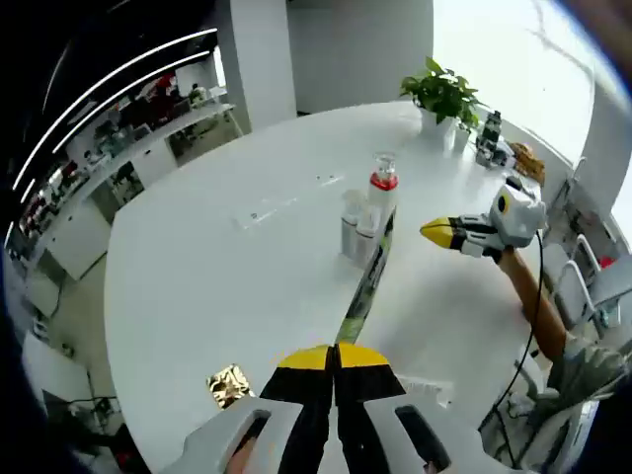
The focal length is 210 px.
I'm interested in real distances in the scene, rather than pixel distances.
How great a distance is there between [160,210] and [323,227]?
20.74 inches

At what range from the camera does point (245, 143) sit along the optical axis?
74.9cm

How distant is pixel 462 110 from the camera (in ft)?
1.97

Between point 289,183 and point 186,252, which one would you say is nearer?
point 186,252

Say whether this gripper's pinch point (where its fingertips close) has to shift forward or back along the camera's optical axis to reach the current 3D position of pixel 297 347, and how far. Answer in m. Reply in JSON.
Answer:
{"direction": "forward", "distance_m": 0.148}

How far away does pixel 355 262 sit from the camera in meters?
0.36

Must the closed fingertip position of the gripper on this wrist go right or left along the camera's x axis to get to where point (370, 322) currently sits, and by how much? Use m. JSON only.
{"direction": "right", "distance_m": 0.069}

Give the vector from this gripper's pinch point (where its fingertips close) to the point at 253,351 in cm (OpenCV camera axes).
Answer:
(-10.3, 9.8, 14.3)

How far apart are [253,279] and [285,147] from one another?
53.6cm

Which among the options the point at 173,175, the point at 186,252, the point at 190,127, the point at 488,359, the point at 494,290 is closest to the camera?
the point at 488,359

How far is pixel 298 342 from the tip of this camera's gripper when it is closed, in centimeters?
17.8

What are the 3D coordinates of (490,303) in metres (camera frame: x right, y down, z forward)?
(0.306, 0.102, 0.293)

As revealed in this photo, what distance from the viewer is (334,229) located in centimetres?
41.3

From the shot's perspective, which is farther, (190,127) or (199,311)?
(190,127)

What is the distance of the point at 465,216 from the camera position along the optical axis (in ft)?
0.88

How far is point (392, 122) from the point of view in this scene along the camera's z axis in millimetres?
873

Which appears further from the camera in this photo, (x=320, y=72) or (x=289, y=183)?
(x=320, y=72)

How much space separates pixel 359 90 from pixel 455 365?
303.1 centimetres

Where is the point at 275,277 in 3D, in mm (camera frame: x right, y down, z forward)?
(-86, 49, 346)

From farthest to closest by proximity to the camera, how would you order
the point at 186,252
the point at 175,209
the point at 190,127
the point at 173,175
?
the point at 190,127 > the point at 173,175 > the point at 175,209 > the point at 186,252

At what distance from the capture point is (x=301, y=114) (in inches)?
129.10

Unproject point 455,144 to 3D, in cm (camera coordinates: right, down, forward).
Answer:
(57.0, -45.9, 71.1)

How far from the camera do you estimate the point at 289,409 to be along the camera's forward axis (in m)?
0.06

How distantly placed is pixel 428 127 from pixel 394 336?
88.6 centimetres

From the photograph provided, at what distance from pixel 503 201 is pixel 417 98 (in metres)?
0.80

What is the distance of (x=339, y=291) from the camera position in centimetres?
32.8
